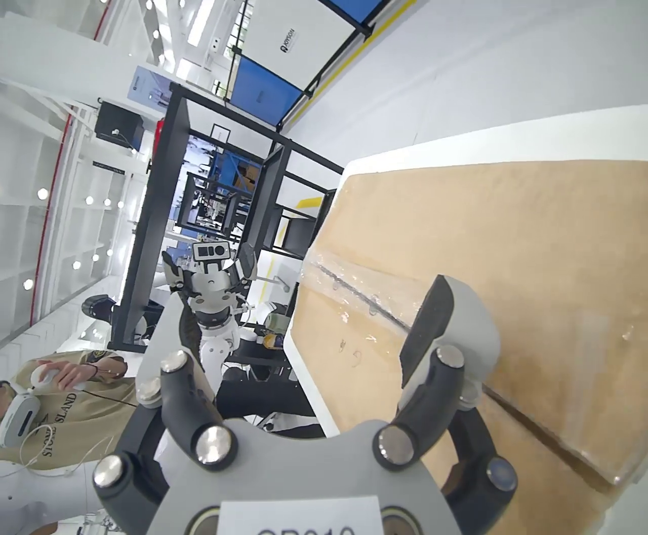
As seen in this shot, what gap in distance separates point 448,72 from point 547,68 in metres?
0.536

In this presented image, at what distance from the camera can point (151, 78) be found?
8.972ft

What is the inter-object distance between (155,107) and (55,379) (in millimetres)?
3326

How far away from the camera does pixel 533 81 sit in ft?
2.708

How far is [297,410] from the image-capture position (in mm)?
986

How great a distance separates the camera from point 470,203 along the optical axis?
0.160 metres

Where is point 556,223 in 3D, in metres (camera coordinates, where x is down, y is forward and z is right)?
(-0.022, 0.117, 0.122)

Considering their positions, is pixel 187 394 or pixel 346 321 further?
pixel 346 321

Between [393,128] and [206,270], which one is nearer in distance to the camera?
[206,270]

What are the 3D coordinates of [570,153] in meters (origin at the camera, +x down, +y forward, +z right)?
(-0.121, 0.237, 0.272)

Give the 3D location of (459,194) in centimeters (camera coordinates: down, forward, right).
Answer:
(-5.1, 16.9, 10.1)

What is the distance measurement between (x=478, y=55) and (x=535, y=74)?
373 mm

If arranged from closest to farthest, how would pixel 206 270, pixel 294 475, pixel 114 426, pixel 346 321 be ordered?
1. pixel 294 475
2. pixel 346 321
3. pixel 206 270
4. pixel 114 426

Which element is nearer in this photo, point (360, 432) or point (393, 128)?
point (360, 432)

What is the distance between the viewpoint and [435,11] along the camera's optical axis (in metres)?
1.402

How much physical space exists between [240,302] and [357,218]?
289 mm

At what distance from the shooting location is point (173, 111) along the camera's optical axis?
2.136 feet

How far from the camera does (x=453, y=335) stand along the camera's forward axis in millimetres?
74

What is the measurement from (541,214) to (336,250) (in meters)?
0.192

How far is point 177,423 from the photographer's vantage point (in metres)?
0.064

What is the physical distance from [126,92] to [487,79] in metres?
3.657

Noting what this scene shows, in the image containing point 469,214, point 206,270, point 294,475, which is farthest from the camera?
point 206,270

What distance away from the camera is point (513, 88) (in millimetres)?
890
